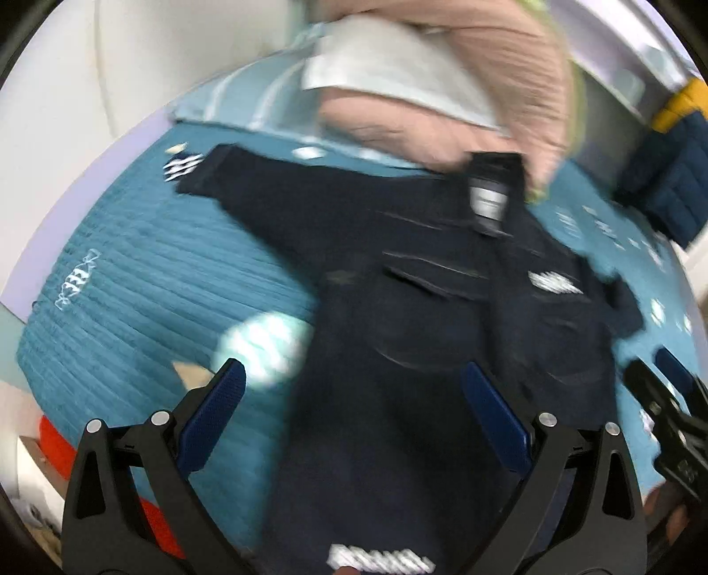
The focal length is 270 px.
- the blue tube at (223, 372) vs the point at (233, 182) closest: Not in view.
- straight-line distance the point at (257, 261) to the shirt at (421, 332) (centimeters): 18.0
- distance camera to the point at (309, 414) (centimeters): 19.2
